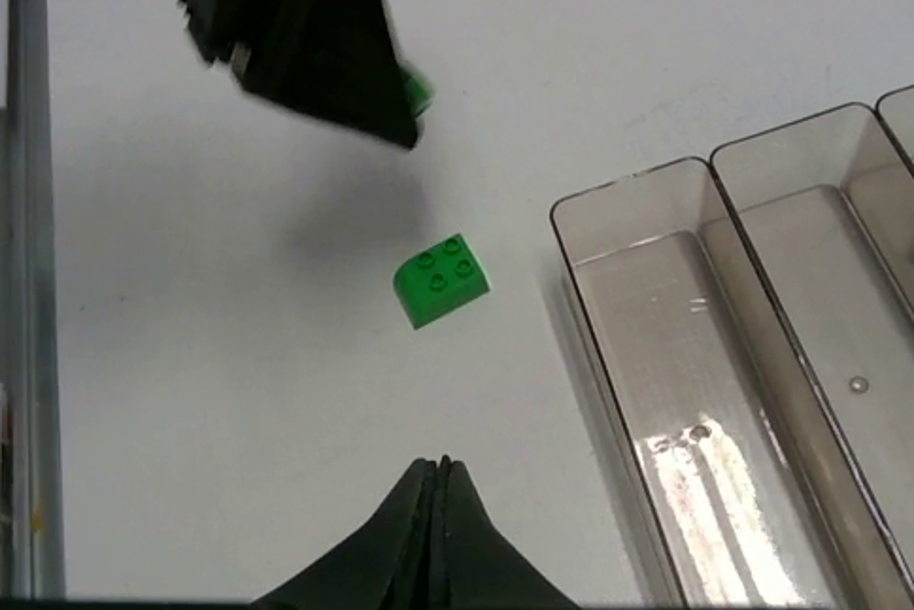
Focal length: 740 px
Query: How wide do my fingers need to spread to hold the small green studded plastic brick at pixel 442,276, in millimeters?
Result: about 47 millimeters
